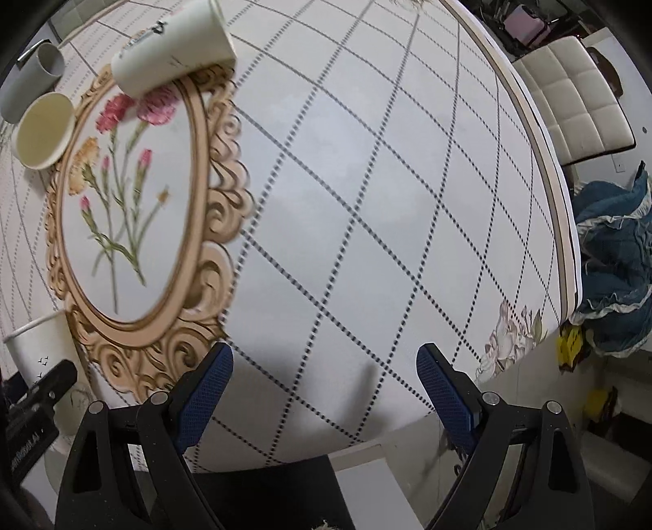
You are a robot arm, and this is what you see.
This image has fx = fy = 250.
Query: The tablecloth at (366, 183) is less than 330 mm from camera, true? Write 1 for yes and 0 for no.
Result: 1
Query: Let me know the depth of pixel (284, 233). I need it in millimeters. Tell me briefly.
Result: 154 mm or so.
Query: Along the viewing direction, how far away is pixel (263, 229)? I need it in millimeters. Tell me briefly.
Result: The depth is 152 mm.
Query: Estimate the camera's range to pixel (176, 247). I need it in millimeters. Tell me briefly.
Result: The camera is 144 mm from pixel (176, 247).
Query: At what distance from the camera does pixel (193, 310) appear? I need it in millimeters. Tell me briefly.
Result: Around 148 mm.
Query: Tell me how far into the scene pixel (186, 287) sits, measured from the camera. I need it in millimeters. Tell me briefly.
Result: 146 mm from the camera.
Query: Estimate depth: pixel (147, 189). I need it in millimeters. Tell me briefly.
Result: Depth: 138 mm.
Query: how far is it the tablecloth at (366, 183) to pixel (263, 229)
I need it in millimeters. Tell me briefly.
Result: Somewhere around 75 mm.
